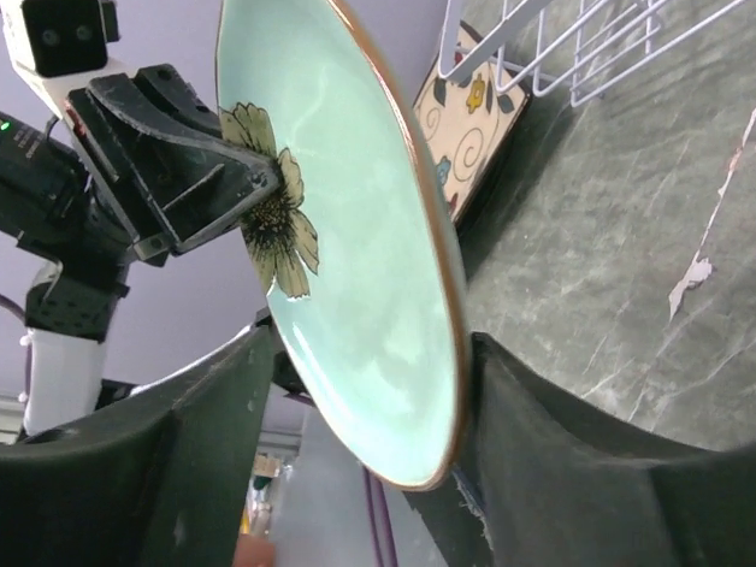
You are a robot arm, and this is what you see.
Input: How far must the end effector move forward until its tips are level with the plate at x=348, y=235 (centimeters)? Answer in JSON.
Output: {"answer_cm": 5.7}
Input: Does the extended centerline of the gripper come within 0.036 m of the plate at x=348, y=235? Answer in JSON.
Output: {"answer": true}
